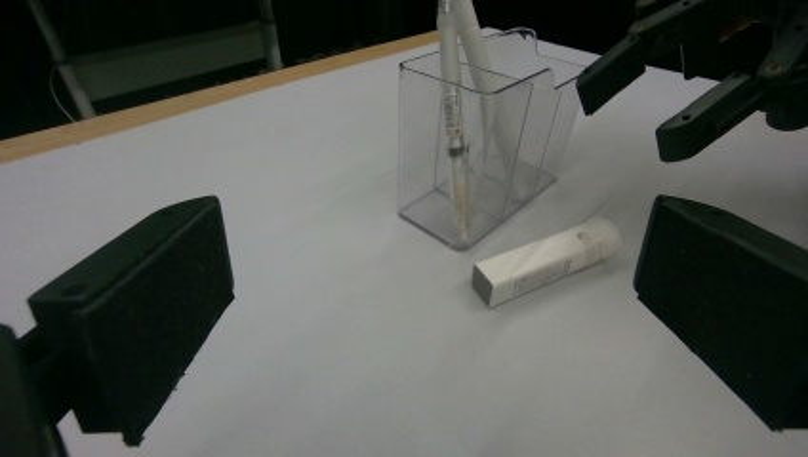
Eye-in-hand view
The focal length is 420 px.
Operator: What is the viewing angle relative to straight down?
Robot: 51°
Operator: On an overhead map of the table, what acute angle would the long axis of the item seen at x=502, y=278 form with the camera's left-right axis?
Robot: 23°
